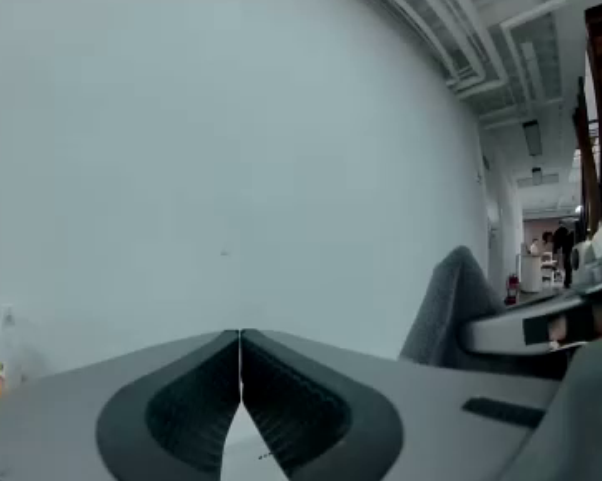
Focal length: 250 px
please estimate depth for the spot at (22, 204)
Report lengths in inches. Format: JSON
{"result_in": 10.8}
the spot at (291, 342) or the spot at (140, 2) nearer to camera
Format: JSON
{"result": "spot at (291, 342)"}
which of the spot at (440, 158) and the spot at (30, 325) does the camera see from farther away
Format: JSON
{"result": "spot at (440, 158)"}
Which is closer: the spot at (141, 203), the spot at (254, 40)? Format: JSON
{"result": "spot at (141, 203)"}
